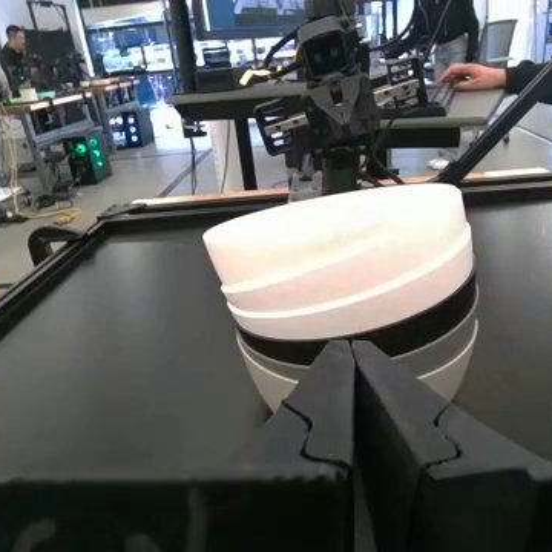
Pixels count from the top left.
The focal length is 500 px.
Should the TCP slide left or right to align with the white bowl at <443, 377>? right
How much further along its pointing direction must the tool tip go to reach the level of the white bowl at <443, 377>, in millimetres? 138 mm
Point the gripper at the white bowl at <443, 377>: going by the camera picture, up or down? down
